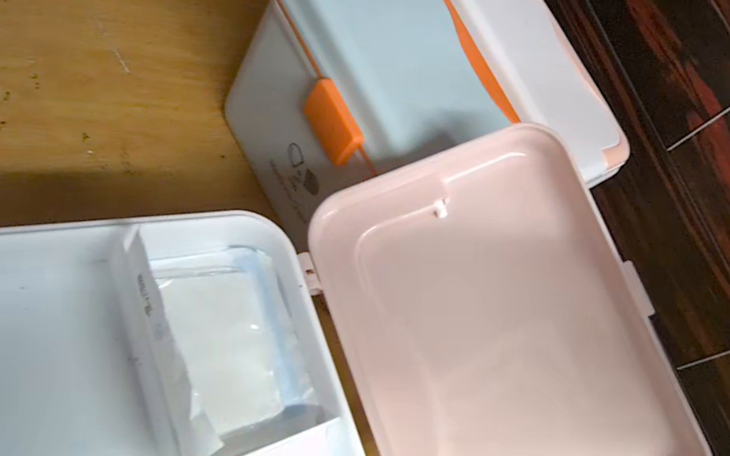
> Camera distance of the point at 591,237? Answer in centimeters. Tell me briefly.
The z-distance from the camera to the point at 591,237 is 29.0cm.
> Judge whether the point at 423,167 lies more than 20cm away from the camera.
yes
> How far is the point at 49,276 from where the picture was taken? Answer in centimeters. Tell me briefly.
The estimated depth of the point at 49,276 from the camera is 22.8cm.
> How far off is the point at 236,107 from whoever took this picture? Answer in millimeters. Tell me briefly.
The point at 236,107 is at a depth of 439mm.
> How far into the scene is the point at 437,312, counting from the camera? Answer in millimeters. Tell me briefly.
The distance between the lens and the point at 437,312 is 300mm.
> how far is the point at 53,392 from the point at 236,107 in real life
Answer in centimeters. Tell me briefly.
The distance separating the point at 236,107 and the point at 53,392 is roughly 27.0cm.
